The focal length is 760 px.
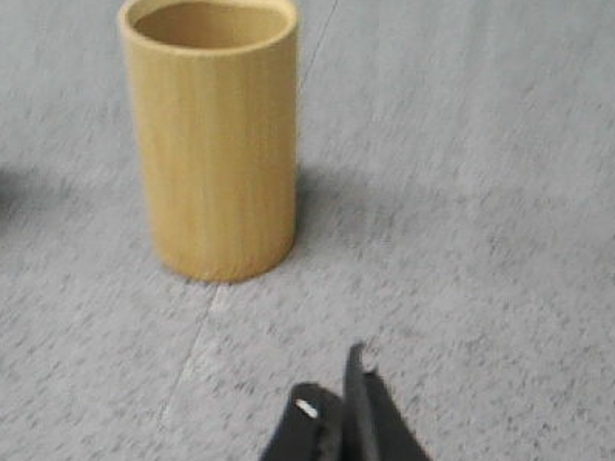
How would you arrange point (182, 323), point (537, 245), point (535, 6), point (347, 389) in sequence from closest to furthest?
point (347, 389) → point (182, 323) → point (537, 245) → point (535, 6)

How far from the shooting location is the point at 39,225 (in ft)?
1.406

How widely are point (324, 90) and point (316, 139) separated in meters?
0.068

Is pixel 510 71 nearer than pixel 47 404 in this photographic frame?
No

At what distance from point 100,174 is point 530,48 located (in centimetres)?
35.5

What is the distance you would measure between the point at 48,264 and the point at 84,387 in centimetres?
9.0

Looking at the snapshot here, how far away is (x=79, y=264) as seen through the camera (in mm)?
403

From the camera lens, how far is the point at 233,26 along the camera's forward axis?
15.08 inches

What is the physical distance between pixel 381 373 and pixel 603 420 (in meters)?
0.097

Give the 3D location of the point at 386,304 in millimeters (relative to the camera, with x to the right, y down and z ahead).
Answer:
(39, 37, 379)

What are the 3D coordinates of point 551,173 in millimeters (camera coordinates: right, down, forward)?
(152, -36, 472)

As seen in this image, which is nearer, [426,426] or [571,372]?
[426,426]

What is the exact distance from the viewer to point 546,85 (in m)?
0.560

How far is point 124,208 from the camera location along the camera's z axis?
0.441 m

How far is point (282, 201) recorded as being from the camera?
0.389 metres

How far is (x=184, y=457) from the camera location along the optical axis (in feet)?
1.017

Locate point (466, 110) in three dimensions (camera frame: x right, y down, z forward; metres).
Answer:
(0.112, -0.085, 0.533)

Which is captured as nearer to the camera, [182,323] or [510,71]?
[182,323]

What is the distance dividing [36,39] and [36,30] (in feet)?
0.065

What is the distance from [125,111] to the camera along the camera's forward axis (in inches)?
20.77

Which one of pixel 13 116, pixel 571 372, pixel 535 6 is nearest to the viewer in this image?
pixel 571 372

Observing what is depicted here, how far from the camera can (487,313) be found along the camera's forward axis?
0.374 metres

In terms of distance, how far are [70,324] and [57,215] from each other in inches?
3.57
